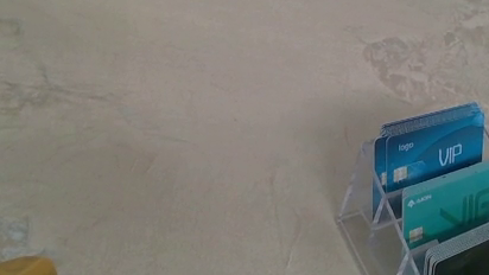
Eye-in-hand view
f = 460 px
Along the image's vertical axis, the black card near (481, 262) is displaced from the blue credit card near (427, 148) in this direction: down.
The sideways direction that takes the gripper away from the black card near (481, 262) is left.
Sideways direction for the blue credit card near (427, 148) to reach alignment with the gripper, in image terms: left.
